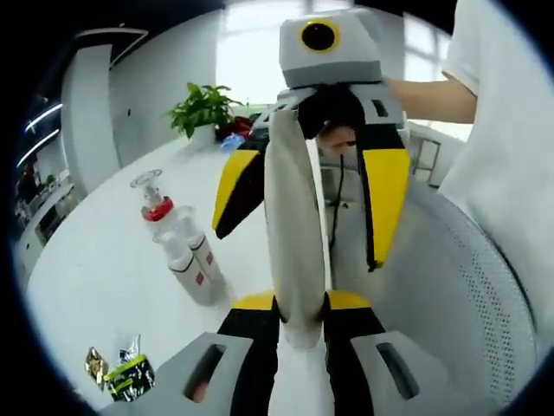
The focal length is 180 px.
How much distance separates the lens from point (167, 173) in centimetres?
58.6

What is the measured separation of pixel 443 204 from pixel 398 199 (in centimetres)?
15.0

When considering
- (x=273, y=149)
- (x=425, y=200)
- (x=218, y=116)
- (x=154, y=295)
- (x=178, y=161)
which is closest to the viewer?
(x=273, y=149)

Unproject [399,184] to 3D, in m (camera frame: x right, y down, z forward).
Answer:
(0.044, -0.013, 0.068)

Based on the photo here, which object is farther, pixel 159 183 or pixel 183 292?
pixel 183 292

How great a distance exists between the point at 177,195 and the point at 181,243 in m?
0.373

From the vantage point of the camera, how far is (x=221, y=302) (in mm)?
214

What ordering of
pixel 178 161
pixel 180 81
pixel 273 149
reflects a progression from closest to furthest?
1. pixel 273 149
2. pixel 178 161
3. pixel 180 81

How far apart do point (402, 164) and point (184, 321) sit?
279 mm

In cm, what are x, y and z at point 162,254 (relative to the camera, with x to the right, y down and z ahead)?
(-24.8, 7.5, 27.0)

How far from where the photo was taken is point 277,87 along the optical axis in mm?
1821

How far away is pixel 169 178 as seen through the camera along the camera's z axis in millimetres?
551

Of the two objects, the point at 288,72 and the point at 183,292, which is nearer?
the point at 288,72

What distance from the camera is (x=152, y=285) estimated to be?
0.214 metres

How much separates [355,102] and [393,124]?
0.040m

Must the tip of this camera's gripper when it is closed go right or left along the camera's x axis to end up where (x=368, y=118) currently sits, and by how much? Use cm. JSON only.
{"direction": "right", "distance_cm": 4.4}

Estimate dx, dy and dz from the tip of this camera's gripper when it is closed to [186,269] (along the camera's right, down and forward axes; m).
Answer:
(-0.111, 0.007, 0.036)

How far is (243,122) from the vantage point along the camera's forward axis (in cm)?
90.2

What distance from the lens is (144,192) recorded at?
149 mm

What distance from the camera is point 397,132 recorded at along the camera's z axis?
0.081m

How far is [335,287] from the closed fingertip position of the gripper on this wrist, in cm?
14.3

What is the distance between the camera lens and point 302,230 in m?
0.074

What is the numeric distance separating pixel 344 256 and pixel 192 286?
0.737ft

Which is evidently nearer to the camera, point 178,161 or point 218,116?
point 178,161

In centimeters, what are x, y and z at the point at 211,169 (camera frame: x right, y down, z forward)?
(-29.9, -15.8, 59.3)

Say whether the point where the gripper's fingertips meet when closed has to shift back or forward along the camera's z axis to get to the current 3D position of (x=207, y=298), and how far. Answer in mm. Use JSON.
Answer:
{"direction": "forward", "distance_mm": 76}

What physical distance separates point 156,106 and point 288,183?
299.6 cm
